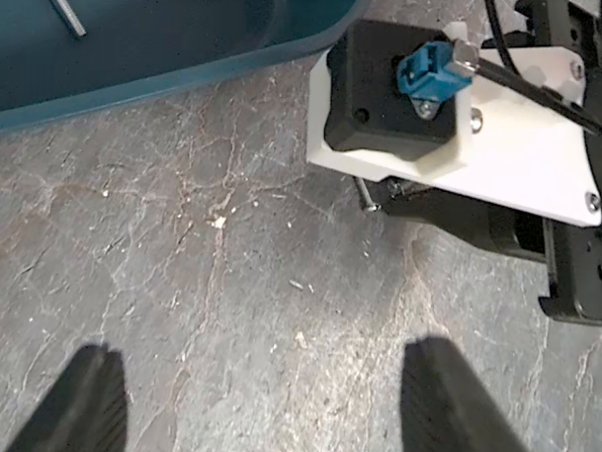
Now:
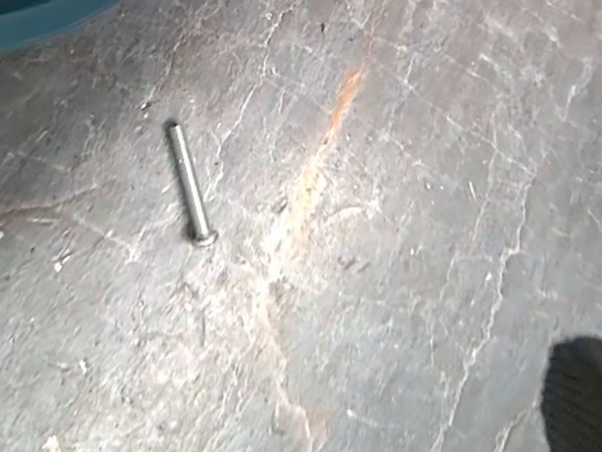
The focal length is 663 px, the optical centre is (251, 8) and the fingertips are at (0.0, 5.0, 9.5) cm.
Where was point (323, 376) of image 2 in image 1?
[456, 306]
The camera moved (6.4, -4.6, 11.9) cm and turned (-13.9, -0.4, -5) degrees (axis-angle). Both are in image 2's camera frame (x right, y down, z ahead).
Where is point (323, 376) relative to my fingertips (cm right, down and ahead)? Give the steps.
Match in image 1: (456, 306)
Lens distortion: small
Corrected for the turn = (456, 306) rotated by (13.9, 0.4, 5) degrees = (427, 144)
Parallax in y = 144 - 376 = -232 px
Pixels from centre = 144 - 8 = 136 px
Depth = (focal length * move down - pixels from centre * move ahead) / parallax = (663 * (-4.6) - 136 * 11.9) / (-232) = (-3049.8 - 1618.4) / (-232) = -4668.2 / (-232) = 20.1 cm
Right of the camera: about 2.2 cm
Down from the camera: about 10.5 cm
Offset = (right, down, depth) - fingertips = (2.2, 10.5, 20.1) - (0.0, 5.0, 9.5) = (2.2, 5.5, 10.6) cm
Between the fingers? no
